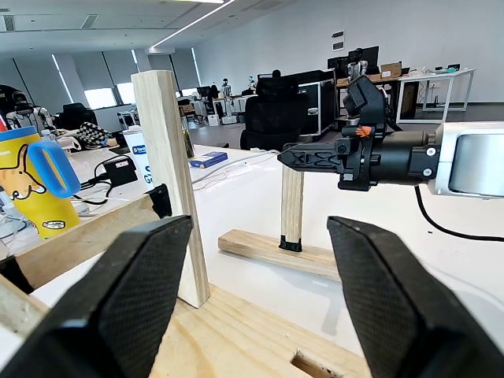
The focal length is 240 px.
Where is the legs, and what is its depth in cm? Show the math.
Position in the image: (174, 181)
Edges: (150, 70), (196, 306)
Span in pixels = sqrt((196 - 150)^2 + (306 - 70)^2) = 240 px
True span: about 20.8 cm
Distance = focal length * true span / span in pixels = 240 * 20.8 / 240 = 20.8 cm
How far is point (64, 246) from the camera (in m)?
0.156
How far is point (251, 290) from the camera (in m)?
0.274
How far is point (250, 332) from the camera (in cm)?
20.5
